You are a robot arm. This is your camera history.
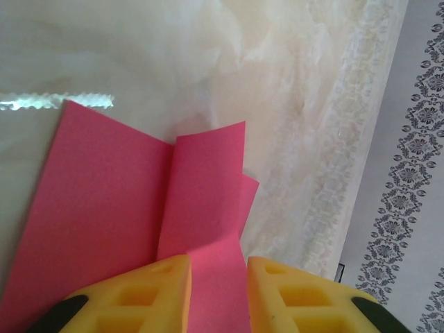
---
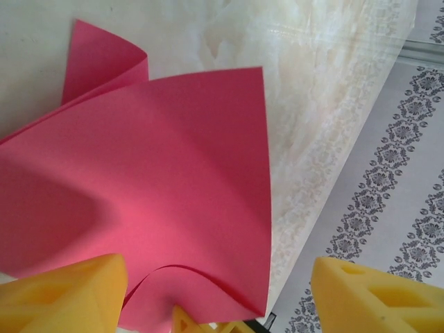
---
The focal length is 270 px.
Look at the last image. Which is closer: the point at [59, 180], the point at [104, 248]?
point at [59, 180]
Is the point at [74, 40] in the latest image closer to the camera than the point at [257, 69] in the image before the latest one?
yes
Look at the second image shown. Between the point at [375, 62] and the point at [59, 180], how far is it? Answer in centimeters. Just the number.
46.2
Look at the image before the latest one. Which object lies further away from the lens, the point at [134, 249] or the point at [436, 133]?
point at [436, 133]
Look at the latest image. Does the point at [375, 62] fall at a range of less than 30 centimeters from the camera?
no
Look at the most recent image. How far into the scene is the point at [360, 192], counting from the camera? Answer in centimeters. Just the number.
65.1
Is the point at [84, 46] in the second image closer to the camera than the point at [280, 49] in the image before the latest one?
yes
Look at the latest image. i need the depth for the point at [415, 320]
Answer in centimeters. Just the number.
5.7
